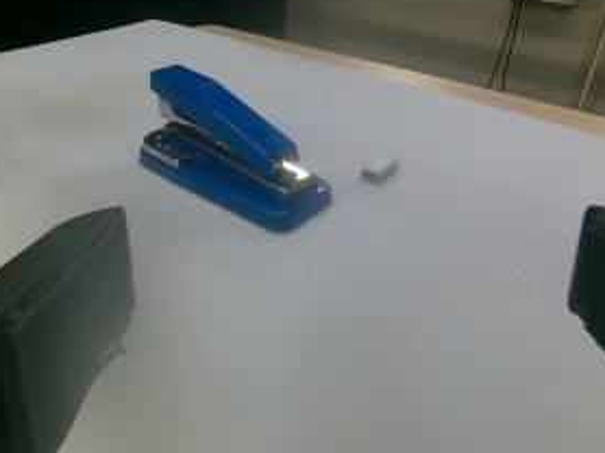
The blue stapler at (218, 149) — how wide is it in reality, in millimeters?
~57 millimeters
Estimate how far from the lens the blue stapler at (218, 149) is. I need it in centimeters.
~28.9 centimeters
